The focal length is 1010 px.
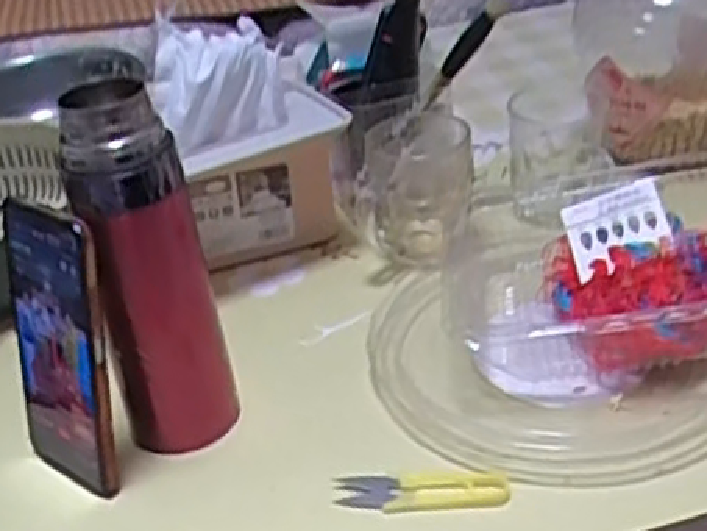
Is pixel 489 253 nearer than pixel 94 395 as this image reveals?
No

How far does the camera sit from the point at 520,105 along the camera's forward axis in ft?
2.571

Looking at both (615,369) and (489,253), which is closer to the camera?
(615,369)

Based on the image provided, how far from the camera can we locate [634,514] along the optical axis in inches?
20.26

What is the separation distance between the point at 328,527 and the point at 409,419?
8.7 cm

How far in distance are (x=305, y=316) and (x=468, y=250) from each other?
0.410 ft

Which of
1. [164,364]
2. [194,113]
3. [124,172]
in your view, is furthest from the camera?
[194,113]

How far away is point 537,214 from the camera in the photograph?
2.466ft

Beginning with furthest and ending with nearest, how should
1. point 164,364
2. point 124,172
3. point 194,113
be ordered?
point 194,113, point 164,364, point 124,172

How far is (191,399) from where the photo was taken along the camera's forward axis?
0.595m

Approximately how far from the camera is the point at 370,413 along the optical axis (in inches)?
23.72

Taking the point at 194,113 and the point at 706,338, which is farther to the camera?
the point at 194,113

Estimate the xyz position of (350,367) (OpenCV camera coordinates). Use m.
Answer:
(-0.002, 0.064, 0.629)

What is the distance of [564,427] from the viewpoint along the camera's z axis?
0.577 meters

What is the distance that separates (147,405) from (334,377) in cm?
11.6

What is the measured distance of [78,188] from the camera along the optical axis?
20.67 inches

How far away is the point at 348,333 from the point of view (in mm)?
669

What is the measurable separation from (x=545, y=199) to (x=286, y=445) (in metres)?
0.279

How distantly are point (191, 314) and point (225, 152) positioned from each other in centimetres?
18.9

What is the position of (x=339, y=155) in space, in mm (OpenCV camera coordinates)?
(-11, -87, 791)

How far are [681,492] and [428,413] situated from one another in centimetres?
14.6

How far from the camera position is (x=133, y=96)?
20.34 inches

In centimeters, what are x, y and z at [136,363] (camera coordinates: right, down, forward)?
(-12.4, 5.6, 57.6)
